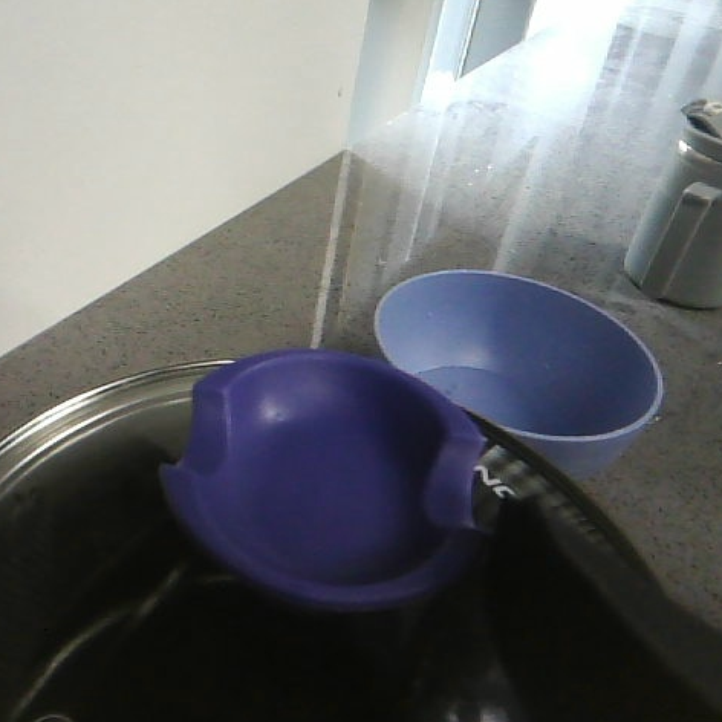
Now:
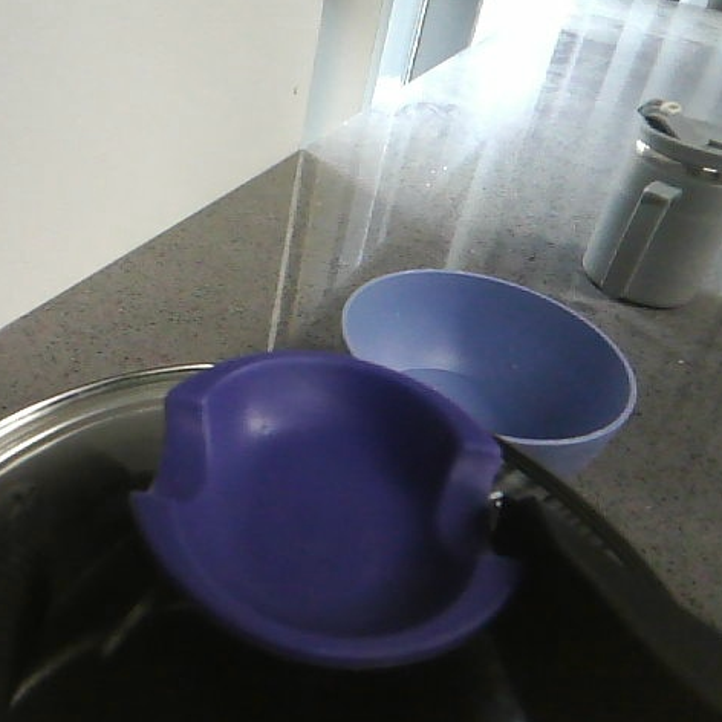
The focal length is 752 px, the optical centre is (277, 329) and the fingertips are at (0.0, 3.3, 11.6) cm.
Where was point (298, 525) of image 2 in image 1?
[303, 499]
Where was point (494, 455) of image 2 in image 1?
[478, 442]
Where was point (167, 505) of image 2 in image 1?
[191, 477]
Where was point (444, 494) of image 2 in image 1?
[431, 475]
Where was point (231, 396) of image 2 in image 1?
[250, 388]
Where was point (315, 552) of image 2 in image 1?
[317, 522]
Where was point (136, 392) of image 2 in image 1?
[176, 383]
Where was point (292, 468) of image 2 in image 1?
[302, 451]
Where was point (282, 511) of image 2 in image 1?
[290, 487]
